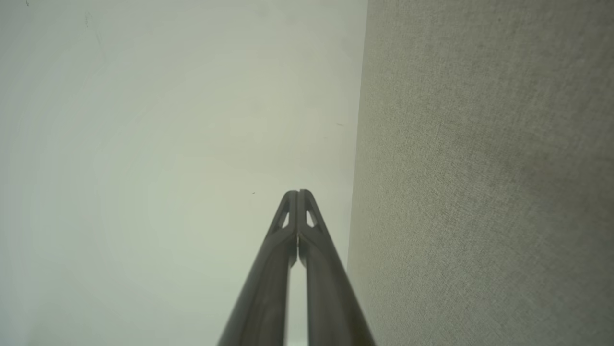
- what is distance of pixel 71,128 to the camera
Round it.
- Pixel 71,128 sits about 35 cm away.
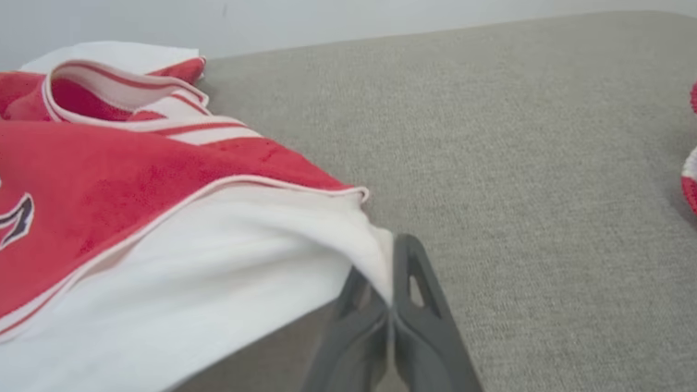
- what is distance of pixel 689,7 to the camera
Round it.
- Pixel 689,7 sits about 54 cm away.
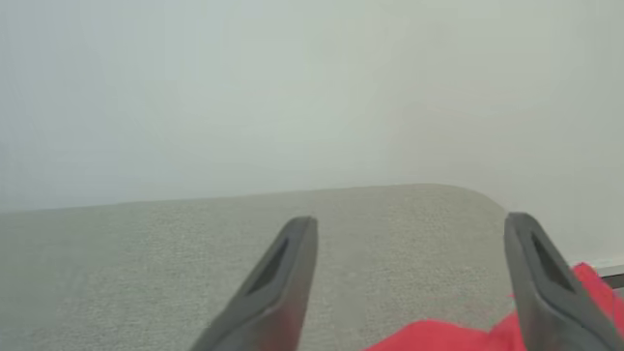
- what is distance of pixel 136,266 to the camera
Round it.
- Pixel 136,266 sits about 34 cm away.
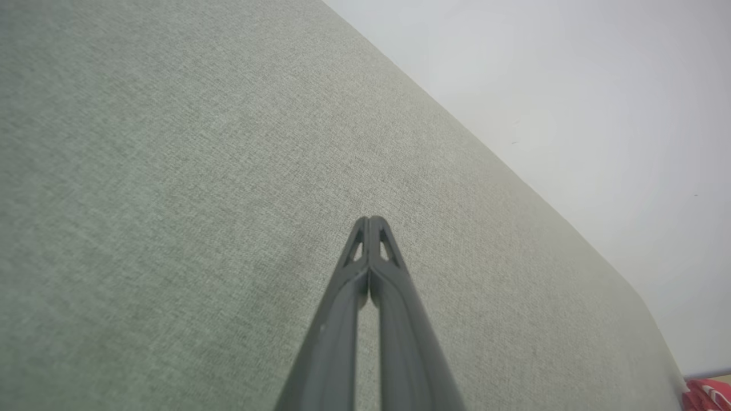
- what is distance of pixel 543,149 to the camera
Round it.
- Pixel 543,149 sits about 60 cm away.
